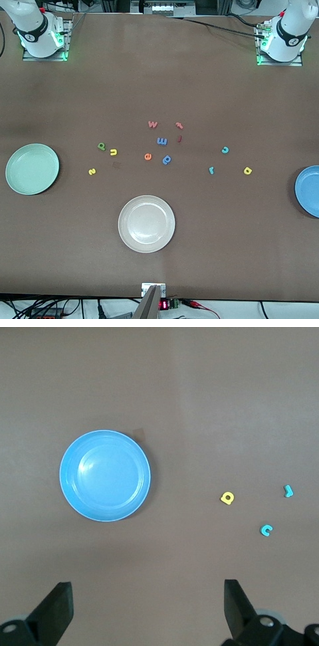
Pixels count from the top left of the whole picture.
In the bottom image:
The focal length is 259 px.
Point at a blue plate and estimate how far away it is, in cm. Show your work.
Pixel: (105, 475)
Edge pixels: (72, 443), (138, 508)
Span in the image = sqrt((138 - 72)**2 + (508 - 443)**2) = 93 px
True span ~ 19.9 cm
Distance = focal length * true span / span in the image = 259 * 19.9 / 93 = 55.4 cm
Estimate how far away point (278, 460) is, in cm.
56.5
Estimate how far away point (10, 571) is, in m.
0.607
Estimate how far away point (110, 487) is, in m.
0.577
